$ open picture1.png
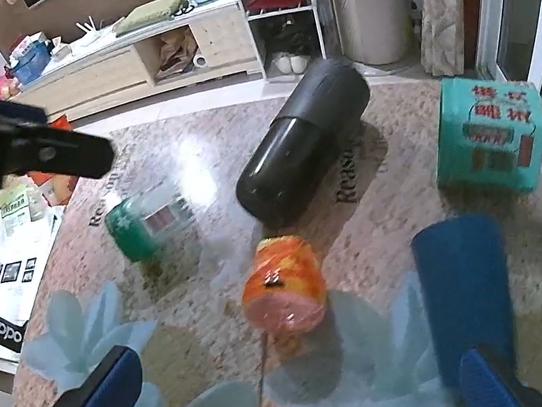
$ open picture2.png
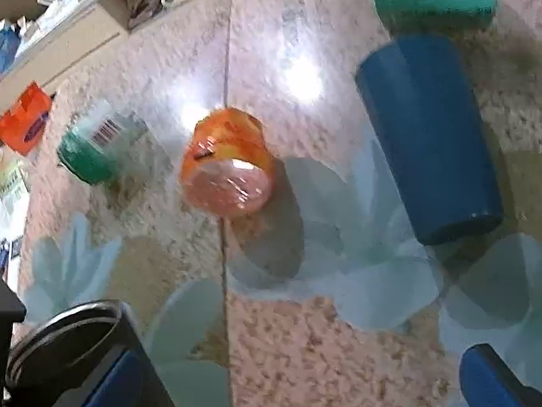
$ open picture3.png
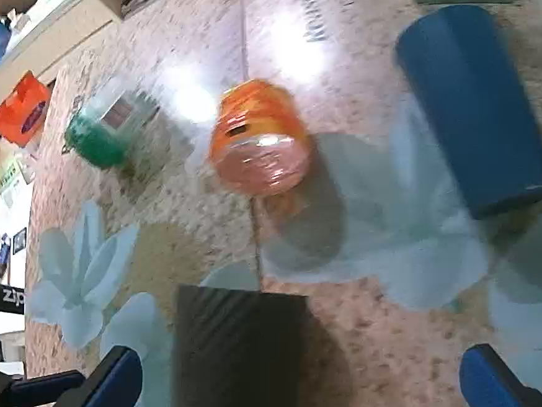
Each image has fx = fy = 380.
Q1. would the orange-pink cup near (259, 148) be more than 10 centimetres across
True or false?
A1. False.

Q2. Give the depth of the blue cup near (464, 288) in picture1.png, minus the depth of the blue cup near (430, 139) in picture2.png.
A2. 4.8 centimetres.

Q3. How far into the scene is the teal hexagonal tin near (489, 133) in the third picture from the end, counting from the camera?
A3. ~26.8 centimetres.

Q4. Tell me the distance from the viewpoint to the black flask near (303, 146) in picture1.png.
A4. ~33.3 centimetres.

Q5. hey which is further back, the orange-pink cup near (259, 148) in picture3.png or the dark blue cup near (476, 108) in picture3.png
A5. The orange-pink cup.

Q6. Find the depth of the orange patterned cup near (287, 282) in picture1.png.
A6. ~26.5 centimetres.

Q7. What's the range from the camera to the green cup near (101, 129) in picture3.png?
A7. ~28.7 centimetres.

